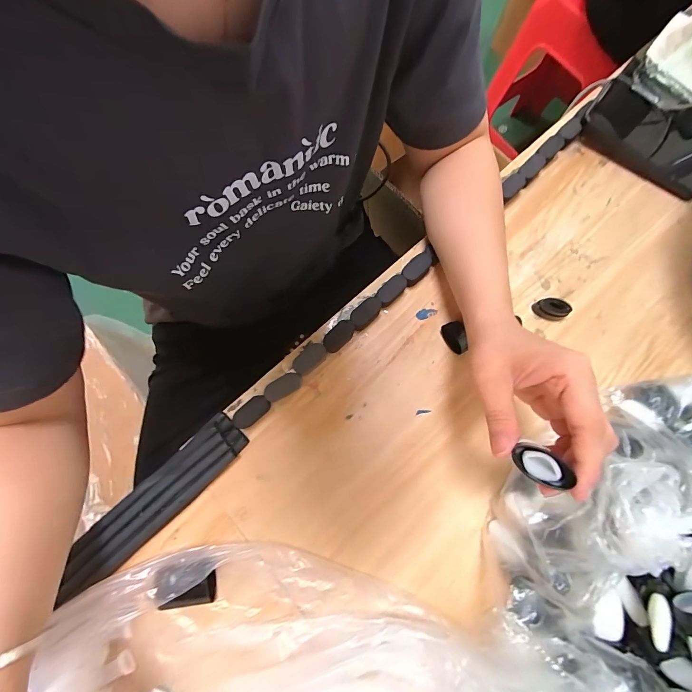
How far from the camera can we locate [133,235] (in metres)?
0.208

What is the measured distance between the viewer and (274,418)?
317 millimetres

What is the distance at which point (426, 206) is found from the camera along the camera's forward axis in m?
0.334

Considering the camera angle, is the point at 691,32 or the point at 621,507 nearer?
the point at 621,507

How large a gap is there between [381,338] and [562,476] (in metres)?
0.195

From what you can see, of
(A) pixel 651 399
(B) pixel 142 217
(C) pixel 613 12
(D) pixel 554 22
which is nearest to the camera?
(B) pixel 142 217

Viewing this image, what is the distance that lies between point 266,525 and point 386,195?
51.3 cm

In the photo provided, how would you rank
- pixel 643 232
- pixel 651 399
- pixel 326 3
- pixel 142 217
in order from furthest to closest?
pixel 643 232 → pixel 651 399 → pixel 142 217 → pixel 326 3

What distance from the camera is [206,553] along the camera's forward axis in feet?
0.892

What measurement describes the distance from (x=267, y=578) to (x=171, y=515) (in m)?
0.104

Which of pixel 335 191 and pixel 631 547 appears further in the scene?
pixel 335 191

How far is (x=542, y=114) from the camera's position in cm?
127.3

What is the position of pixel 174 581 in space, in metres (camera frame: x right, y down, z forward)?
(-0.143, 0.197, 0.265)

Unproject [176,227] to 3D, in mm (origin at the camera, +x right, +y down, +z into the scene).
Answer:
(-121, -85, 226)

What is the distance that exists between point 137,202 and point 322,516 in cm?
28.9

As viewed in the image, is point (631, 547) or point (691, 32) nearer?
point (631, 547)

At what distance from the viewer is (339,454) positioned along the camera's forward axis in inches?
12.26

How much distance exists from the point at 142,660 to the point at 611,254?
607 mm

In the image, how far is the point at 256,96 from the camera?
0.567ft

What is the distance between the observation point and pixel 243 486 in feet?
0.988

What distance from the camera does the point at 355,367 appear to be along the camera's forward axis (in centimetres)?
32.9

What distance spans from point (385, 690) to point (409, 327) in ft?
1.036

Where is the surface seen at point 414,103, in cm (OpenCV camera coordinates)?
(5.9, -21.0, 27.4)
